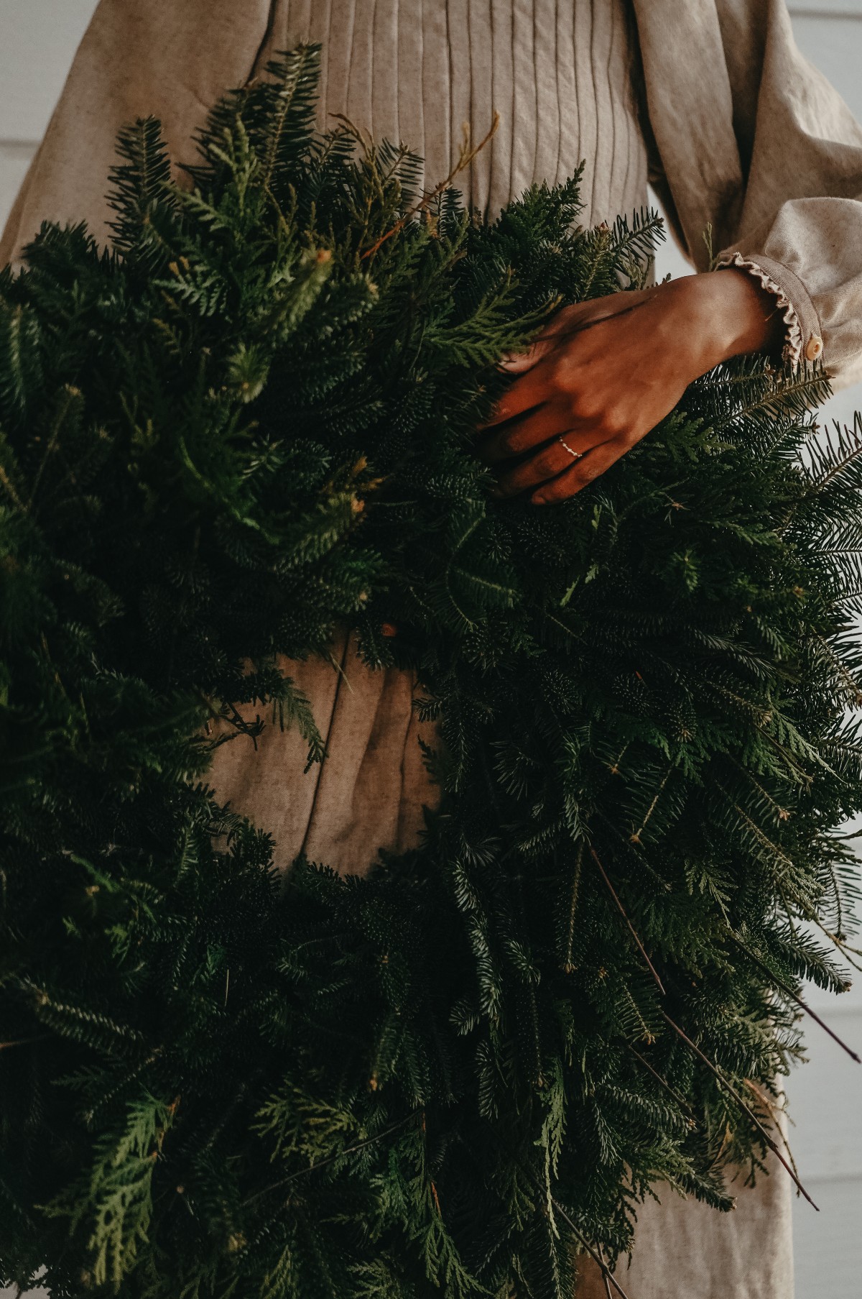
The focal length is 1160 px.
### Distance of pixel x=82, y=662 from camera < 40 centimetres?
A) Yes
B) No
B

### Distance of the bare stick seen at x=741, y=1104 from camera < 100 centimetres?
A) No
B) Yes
B

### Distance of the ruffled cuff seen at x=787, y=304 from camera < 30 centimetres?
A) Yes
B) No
B

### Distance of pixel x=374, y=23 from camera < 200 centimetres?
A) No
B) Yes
B

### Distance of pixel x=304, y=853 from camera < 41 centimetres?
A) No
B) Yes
A

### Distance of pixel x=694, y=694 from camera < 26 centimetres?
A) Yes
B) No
B

